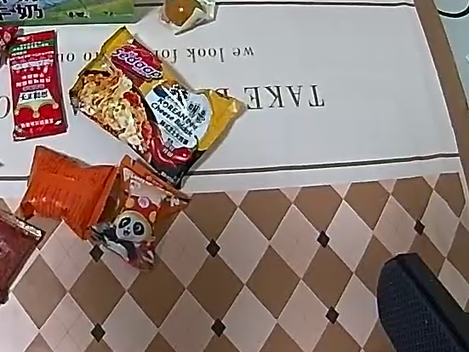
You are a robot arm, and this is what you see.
> If the camera pans left, will the noodle pack drift toward the middle of the frame?
Options: no | yes
yes
> Suppose a half-photo thumbnail must exclude the noodle pack. Which half, right or left, should it show?
Options: left | right
right
> When handing tools across in bottom-to-top image order, which of the noodle pack or the orange packet @ 69,191 passes over last?
Options: the noodle pack | the orange packet
the noodle pack
